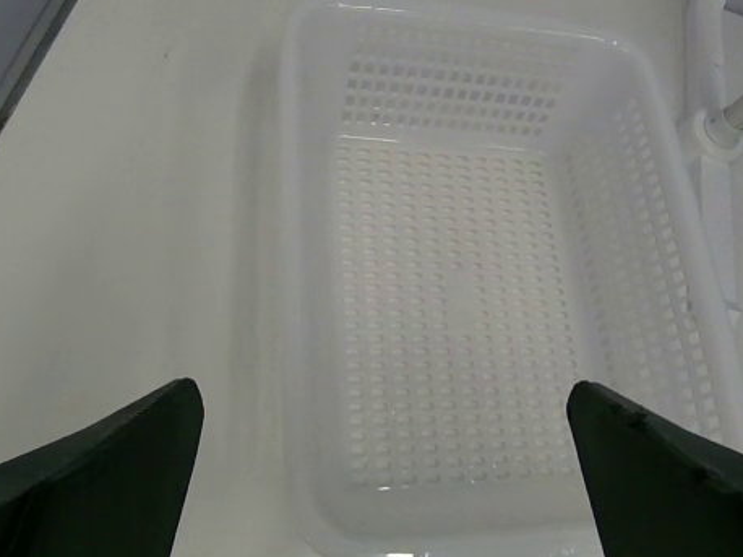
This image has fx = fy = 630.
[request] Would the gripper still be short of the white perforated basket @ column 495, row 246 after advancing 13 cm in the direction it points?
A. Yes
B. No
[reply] A.
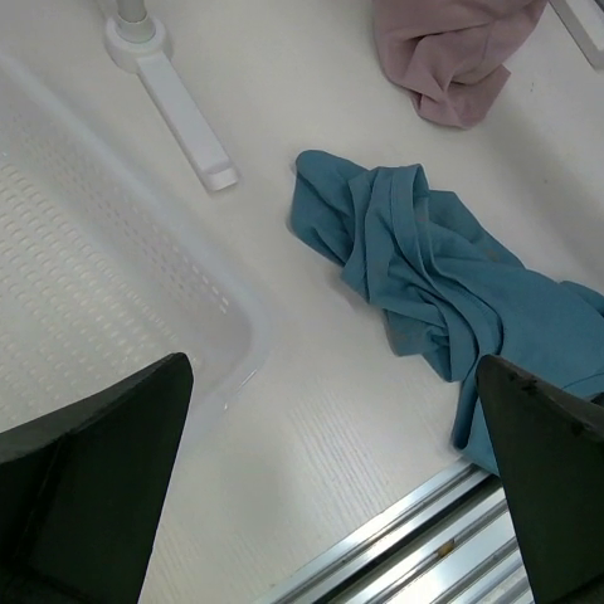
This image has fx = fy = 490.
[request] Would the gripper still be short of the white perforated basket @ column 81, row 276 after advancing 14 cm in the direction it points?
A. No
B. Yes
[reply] B.
